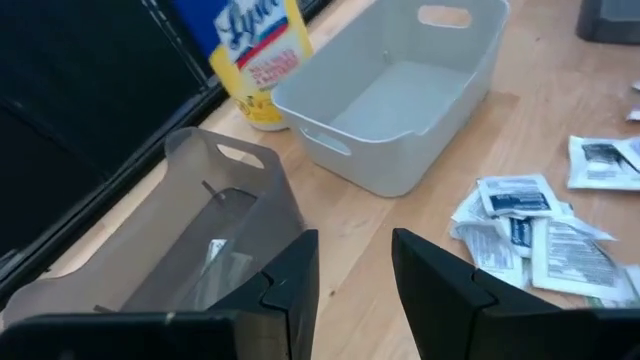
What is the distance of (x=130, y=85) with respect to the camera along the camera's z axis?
1785 millimetres

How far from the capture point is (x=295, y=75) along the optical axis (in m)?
0.303

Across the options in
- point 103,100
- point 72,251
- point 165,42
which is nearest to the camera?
point 72,251

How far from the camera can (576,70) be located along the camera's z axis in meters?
0.311

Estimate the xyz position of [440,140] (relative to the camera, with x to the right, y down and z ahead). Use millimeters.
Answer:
(100, -36, 275)

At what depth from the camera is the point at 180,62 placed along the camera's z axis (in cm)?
202.9

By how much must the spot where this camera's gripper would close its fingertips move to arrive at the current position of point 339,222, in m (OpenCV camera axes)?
(0.005, 0.015, 0.176)

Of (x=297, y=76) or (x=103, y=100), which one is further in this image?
(x=103, y=100)

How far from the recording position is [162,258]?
0.318 meters

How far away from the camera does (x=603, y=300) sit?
0.194 metres

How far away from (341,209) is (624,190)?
21.1 cm

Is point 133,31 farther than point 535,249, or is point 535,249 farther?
point 133,31

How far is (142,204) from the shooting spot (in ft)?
0.955

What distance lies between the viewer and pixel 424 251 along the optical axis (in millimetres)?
86

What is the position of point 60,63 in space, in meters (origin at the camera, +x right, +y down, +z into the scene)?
(-1.225, -0.560, 1.497)

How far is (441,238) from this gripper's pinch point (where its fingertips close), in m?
0.164

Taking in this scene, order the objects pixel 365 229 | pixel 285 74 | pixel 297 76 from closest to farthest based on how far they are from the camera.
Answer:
pixel 365 229
pixel 297 76
pixel 285 74

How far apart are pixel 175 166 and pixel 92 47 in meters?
1.762

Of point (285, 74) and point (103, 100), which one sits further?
point (103, 100)

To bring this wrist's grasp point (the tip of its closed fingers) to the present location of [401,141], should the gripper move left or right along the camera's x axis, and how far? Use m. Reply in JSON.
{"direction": "right", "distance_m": 0.044}

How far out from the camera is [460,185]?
27.3 centimetres

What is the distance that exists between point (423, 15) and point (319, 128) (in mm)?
212

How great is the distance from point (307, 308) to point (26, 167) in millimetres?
1945

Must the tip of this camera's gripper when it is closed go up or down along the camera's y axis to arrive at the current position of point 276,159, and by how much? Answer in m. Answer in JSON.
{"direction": "up", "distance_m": 0.037}

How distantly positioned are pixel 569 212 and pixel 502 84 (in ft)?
0.511

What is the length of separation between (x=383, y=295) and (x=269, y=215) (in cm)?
10.2

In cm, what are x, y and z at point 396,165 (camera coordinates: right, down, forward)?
(5.6, -1.3, 24.4)
